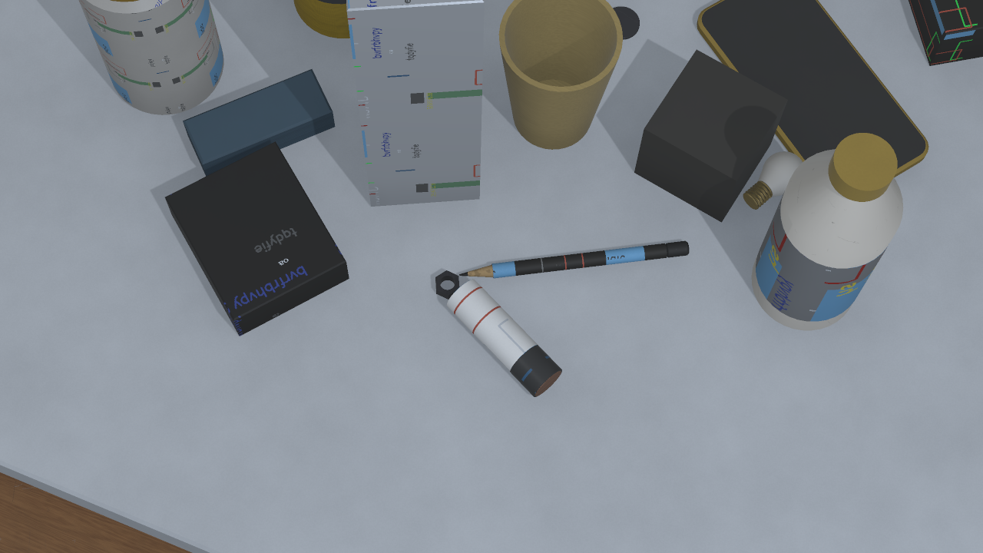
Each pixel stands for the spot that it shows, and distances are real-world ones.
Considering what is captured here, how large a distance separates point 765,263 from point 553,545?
7.33 inches

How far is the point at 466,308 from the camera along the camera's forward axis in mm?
934

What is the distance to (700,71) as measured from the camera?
0.94 metres

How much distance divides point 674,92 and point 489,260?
0.450ft

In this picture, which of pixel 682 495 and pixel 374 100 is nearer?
pixel 374 100

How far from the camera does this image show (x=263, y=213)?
3.094ft

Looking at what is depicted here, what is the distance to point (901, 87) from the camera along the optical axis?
39.65 inches

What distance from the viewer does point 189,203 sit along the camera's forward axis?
944 mm

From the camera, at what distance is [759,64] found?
100.2cm

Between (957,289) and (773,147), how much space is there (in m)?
0.13

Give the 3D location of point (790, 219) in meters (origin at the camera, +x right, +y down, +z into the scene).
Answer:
(0.147, -0.028, 0.857)

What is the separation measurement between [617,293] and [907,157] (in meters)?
0.18

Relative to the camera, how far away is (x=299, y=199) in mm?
946

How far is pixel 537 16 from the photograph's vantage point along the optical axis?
942 millimetres

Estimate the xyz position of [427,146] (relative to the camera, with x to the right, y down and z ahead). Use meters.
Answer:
(-0.033, -0.068, 0.907)

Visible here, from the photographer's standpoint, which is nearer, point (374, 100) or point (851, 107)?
point (374, 100)

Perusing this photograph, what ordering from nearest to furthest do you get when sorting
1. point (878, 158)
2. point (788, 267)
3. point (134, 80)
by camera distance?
point (878, 158) → point (788, 267) → point (134, 80)
